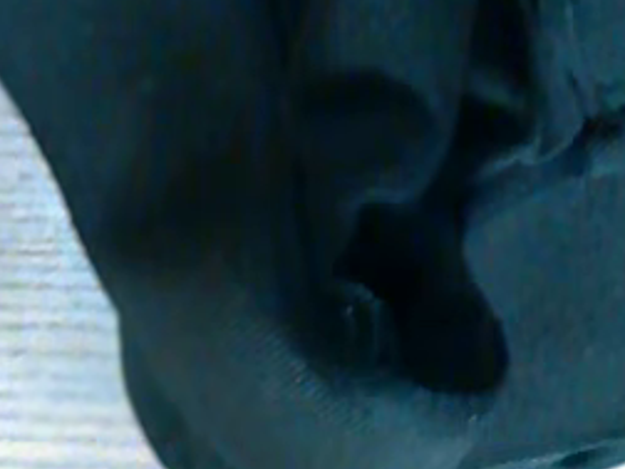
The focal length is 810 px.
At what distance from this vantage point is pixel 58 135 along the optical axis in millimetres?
158

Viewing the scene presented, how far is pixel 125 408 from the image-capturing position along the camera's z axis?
0.21 metres

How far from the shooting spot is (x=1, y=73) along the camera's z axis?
0.15 m

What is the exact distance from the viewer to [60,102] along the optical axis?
154 millimetres

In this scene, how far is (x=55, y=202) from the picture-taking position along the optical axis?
6.83 inches

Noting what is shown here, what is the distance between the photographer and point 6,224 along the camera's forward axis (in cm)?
17.7

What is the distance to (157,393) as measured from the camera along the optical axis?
19.4 cm
